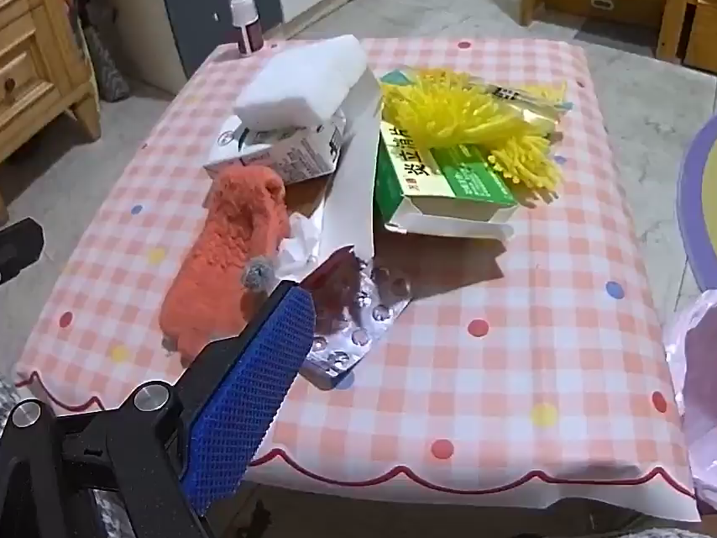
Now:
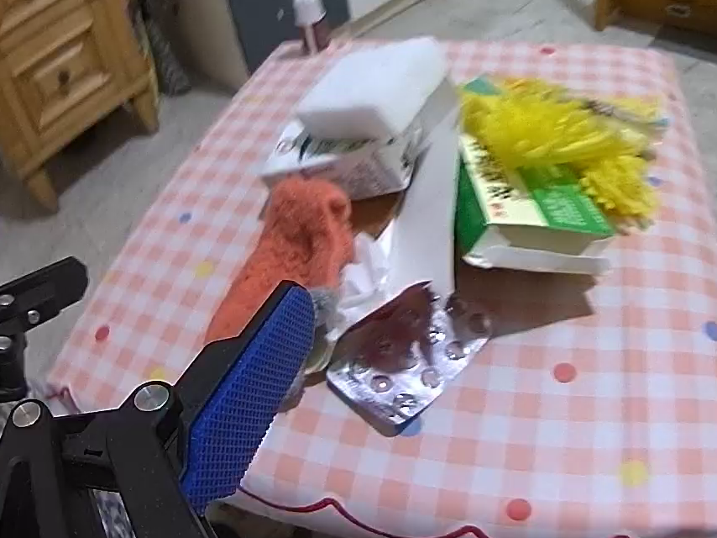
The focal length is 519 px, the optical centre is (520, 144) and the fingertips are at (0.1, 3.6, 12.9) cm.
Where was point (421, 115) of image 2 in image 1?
[345, 105]
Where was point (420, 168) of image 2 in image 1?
[346, 153]
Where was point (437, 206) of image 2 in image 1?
[362, 185]
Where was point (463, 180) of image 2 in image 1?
[383, 160]
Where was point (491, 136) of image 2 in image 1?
[405, 120]
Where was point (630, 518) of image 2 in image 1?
[544, 455]
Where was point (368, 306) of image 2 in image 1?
[302, 272]
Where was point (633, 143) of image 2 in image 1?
[536, 124]
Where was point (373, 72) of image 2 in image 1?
[301, 68]
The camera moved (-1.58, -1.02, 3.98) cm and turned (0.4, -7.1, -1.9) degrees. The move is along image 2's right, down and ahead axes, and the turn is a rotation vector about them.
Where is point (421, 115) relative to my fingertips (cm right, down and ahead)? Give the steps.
Match in image 1: (345, 105)
Lens distortion: small
Without the rotation = (345, 105) rotated by (-0.4, 7.1, 1.9) degrees = (415, 105)
Parallax in y = 105 - 115 = -10 px
Pixels from centre = 105 - 144 = -39 px
Depth = (focal length * move down - pixels from centre * move ahead) / parallax = (519 * (-1.02) - (-39) * 3.98) / (-10) = (-529.38 - (-155.22)) / (-10) = -374.16 / (-10) = 37.4 cm
Right of the camera = (x - centre x) * depth / focal length = (421 - 520) * 37.4 / 519 = -7.1 cm
Down from the camera = (y - centre y) * depth / focal length = (115 - 144) * 37.4 / 519 = -2.1 cm
From the fingertips = (right, down, depth) - fingertips = (-7.1, -2.1, 37.4) - (0.1, 3.6, 12.9) = (-7.2, -5.7, 24.5) cm
Would the fingertips close on that exact spot? no
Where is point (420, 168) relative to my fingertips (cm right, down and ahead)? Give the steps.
Match in image 1: (346, 153)
Lens distortion: small
Without the rotation = (346, 153) rotated by (-0.4, 7.1, 1.9) degrees = (415, 152)
Parallax in y = 152 - 168 = -16 px
Pixels from centre = 152 - 144 = 8 px
Depth = (focal length * move down - pixels from centre * move ahead) / parallax = (519 * (-1.02) - 8 * 3.98) / (-16) = (-529.38 - 31.84) / (-16) = -561.22 / (-16) = 35.1 cm
Right of the camera = (x - centre x) * depth / focal length = (420 - 520) * 35.1 / 519 = -6.8 cm
Down from the camera = (y - centre y) * depth / focal length = (168 - 144) * 35.1 / 519 = 1.6 cm
From the fingertips = (right, down, depth) - fingertips = (-6.8, 1.6, 35.1) - (0.1, 3.6, 12.9) = (-6.9, -2.0, 22.2) cm
Would the fingertips close on that exact spot? no
